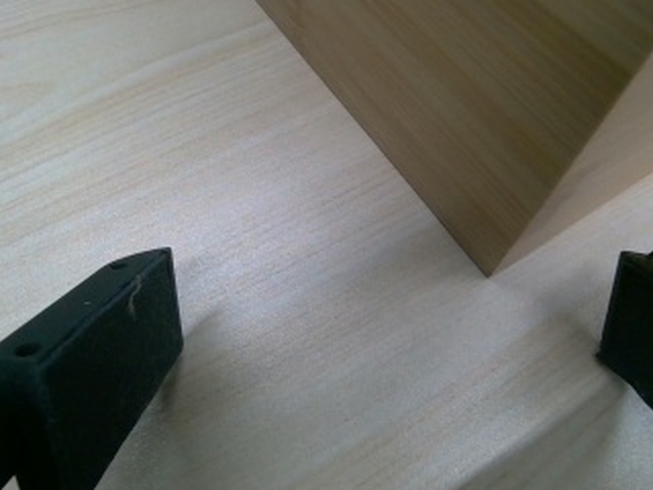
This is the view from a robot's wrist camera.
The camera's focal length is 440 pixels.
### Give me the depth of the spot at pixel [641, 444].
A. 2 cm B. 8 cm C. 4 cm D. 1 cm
B

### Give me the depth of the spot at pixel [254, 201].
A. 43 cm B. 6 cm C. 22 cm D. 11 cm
D

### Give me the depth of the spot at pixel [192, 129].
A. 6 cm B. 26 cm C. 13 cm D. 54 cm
C

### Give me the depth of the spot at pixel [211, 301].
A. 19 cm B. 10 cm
B

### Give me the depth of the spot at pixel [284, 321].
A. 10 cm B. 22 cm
A

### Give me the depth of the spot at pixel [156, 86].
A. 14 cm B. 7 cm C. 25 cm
A

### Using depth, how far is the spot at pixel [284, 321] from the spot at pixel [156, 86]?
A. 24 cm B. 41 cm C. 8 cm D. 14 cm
C

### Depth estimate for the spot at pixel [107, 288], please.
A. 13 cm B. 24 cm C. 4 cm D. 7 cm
D

